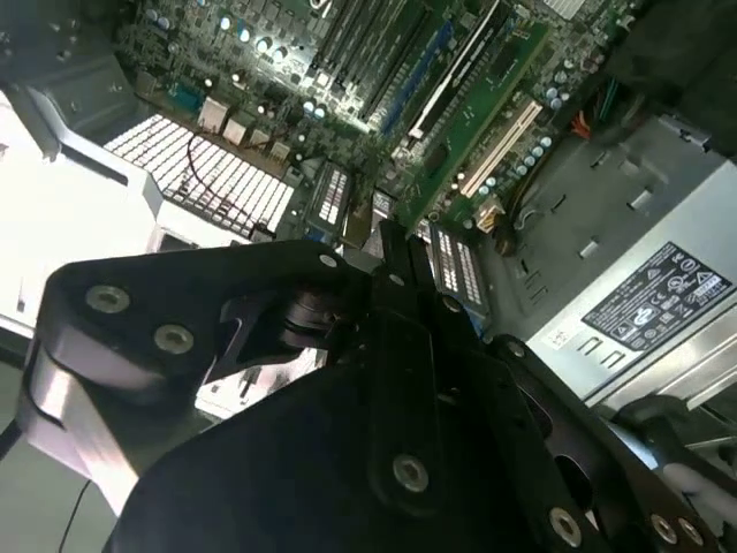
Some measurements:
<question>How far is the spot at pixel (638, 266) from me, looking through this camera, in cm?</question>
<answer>Close to 24.6 cm.</answer>
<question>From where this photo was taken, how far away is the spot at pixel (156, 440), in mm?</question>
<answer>About 67 mm.</answer>
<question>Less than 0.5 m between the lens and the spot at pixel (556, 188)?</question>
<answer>yes</answer>
